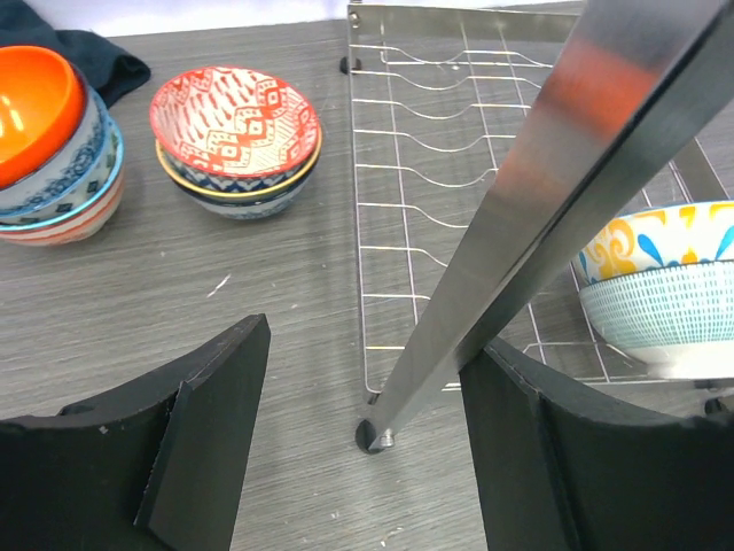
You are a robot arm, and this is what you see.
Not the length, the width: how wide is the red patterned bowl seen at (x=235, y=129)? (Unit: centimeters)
approx. 11.4 cm
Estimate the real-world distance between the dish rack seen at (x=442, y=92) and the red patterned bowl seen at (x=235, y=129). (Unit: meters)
approx. 0.230 m
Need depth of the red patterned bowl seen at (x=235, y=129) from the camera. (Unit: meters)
approx. 0.373 m
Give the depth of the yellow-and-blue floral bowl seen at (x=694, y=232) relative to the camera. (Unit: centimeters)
approx. 23.6 cm
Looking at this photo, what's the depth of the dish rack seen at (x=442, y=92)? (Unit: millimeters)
approx. 479 mm
